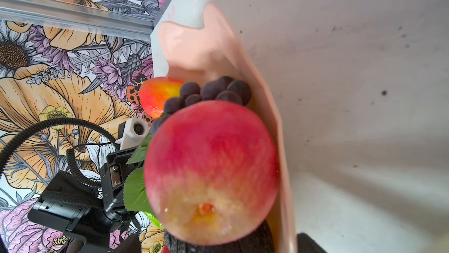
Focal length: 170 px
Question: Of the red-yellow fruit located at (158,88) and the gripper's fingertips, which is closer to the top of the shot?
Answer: the red-yellow fruit located at (158,88)

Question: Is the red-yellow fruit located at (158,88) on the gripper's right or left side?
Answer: left

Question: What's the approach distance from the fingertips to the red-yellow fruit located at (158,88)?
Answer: 0.120 metres

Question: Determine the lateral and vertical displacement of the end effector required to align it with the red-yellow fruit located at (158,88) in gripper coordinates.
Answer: left 0.058 metres / up 0.057 metres

